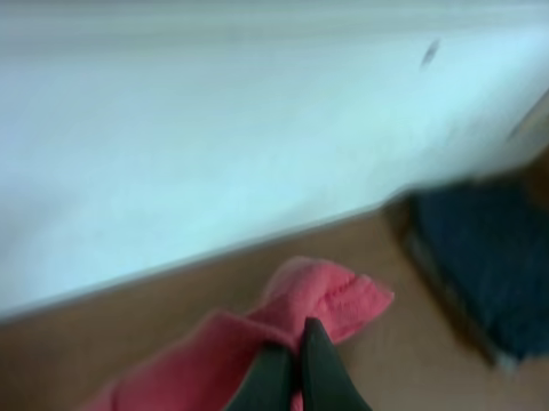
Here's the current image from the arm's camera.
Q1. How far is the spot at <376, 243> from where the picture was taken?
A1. ~65.4 centimetres

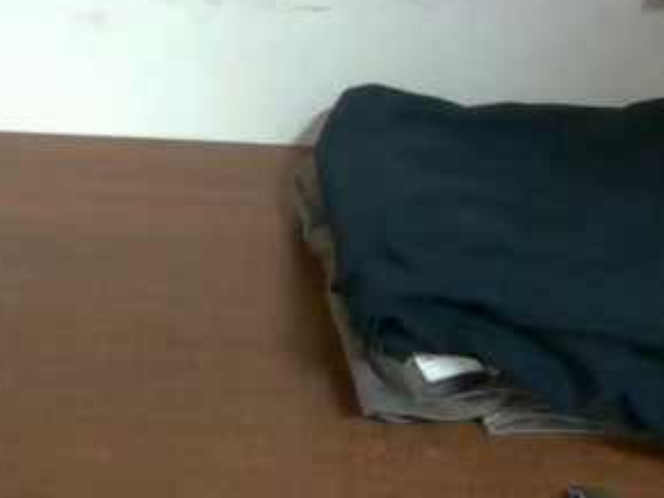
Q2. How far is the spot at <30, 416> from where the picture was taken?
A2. ~32.4 centimetres

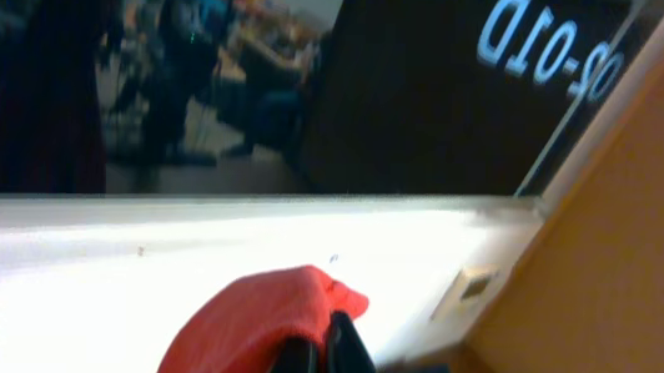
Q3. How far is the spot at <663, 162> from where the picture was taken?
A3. ~71.2 centimetres

